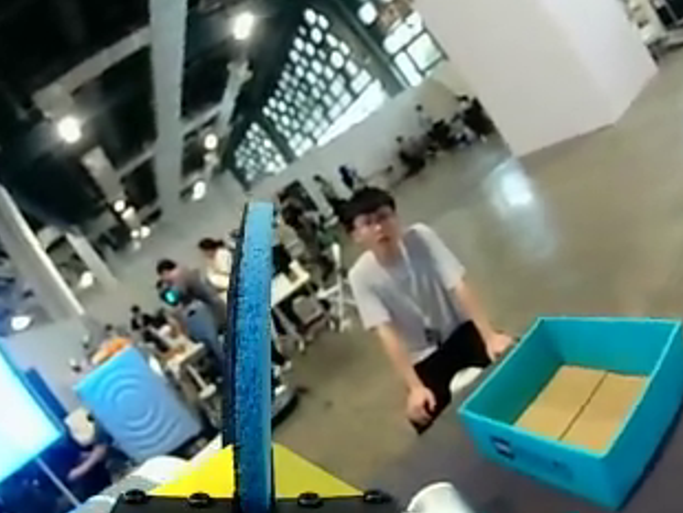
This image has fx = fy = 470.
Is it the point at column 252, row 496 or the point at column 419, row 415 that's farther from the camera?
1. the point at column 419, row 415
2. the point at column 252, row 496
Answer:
1
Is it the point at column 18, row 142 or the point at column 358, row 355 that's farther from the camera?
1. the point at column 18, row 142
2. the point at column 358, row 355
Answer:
1
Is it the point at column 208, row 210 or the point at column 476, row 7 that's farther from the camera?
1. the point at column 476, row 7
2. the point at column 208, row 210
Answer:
2
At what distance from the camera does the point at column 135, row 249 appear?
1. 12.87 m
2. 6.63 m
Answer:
2
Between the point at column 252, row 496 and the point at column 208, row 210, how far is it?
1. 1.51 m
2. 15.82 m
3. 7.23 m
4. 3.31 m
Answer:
3
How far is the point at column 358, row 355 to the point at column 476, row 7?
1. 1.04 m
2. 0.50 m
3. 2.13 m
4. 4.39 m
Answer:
4
